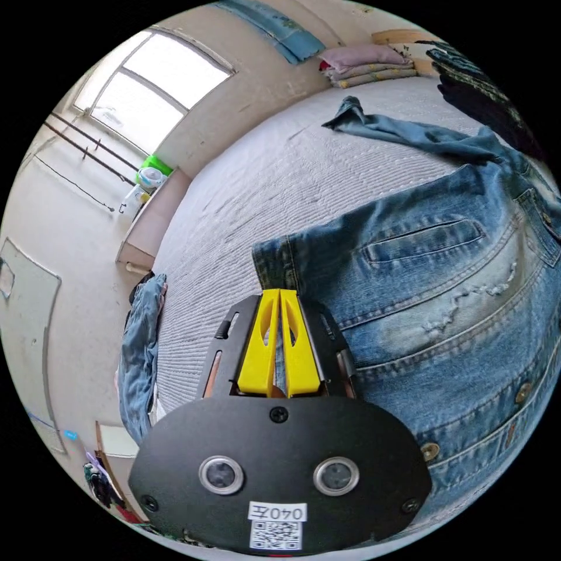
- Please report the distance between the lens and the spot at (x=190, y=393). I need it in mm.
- As far as I can tell, the spot at (x=190, y=393) is 261mm from the camera.
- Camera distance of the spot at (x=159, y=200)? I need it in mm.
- In camera coordinates, the spot at (x=159, y=200) has a depth of 1185mm.
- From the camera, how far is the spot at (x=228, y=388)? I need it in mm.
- The spot at (x=228, y=388) sits 58mm from the camera.
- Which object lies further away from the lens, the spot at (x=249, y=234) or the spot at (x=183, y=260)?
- Of the two, the spot at (x=249, y=234) and the spot at (x=183, y=260), the farther is the spot at (x=183, y=260).
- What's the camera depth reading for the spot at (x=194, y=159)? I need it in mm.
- The spot at (x=194, y=159) appears at a camera distance of 1414mm.
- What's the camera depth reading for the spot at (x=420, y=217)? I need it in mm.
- The range from the camera to the spot at (x=420, y=217) is 142mm.
